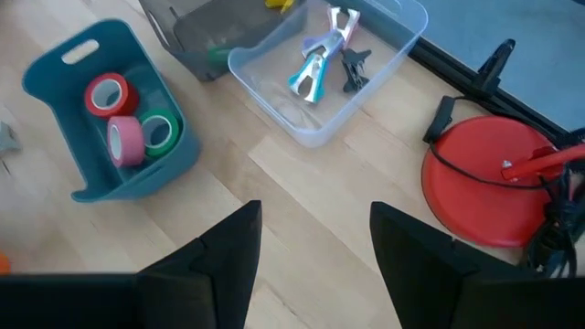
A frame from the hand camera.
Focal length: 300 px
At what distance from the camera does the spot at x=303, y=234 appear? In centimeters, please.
Roughly 35.0 cm.
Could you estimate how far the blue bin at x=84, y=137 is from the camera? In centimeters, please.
I'd say 37.9 cm.
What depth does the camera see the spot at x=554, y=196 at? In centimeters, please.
It's roughly 29.4 cm from the lens.
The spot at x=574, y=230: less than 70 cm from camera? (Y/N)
Y.
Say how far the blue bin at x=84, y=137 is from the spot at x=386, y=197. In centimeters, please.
roughly 38.7 cm
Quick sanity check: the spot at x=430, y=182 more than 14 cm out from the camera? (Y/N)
Y.
